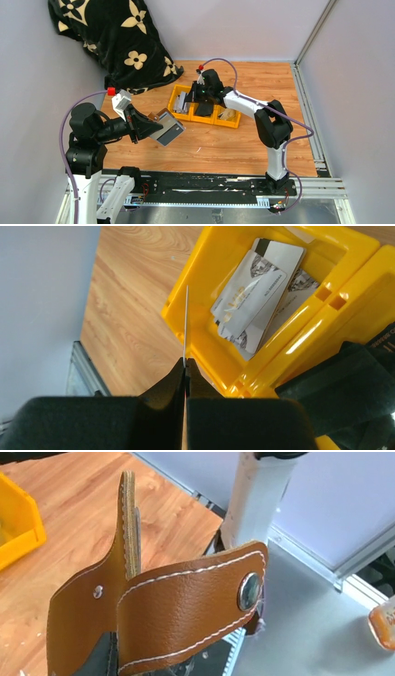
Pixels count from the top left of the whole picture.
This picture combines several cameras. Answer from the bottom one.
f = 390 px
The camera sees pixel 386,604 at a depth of 892 mm.
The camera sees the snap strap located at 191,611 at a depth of 99 mm.
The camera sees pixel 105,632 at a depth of 139 mm.
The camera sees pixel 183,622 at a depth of 98 mm.
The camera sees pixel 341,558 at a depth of 956 mm.
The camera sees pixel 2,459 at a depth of 333 mm.
